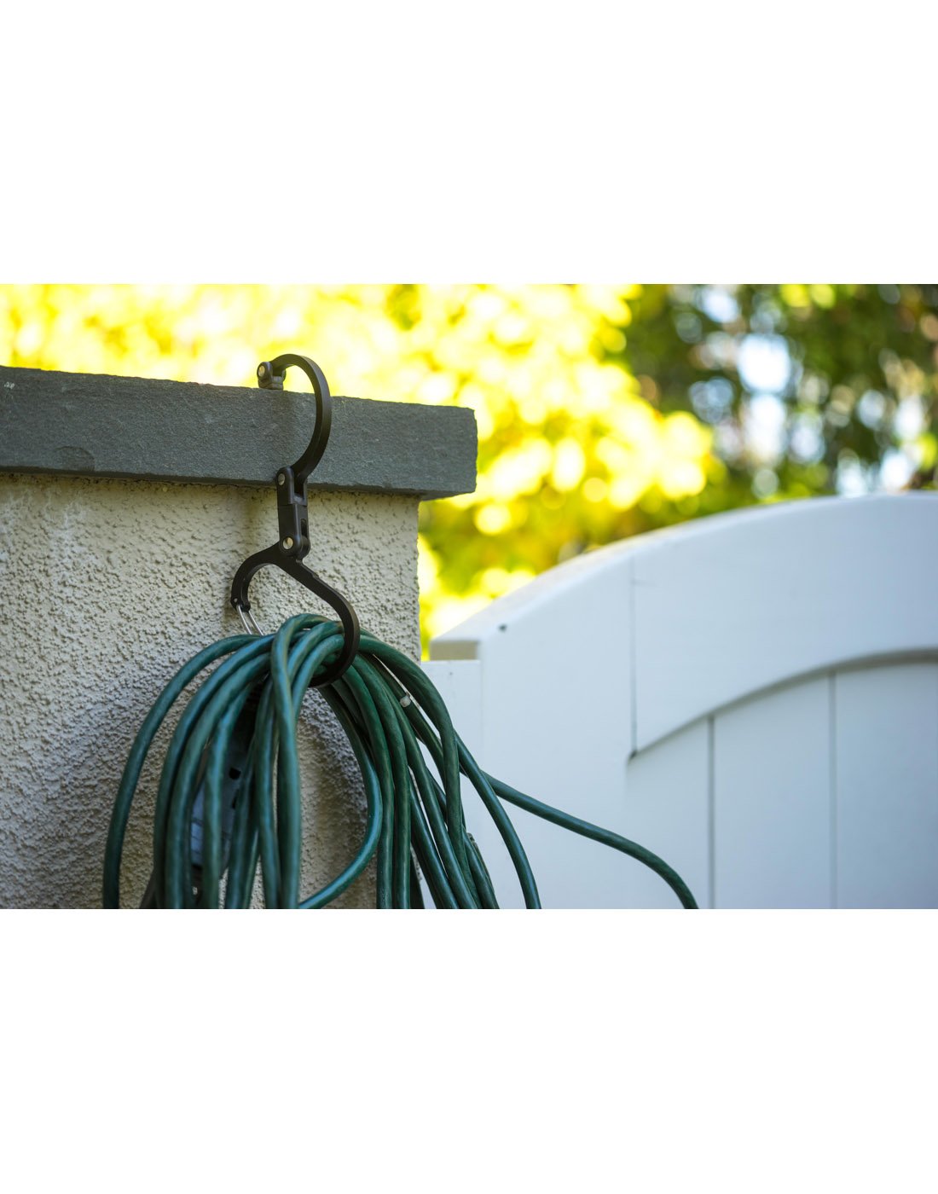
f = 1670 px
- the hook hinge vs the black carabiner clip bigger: The black carabiner clip.
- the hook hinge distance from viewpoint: 84 cm.
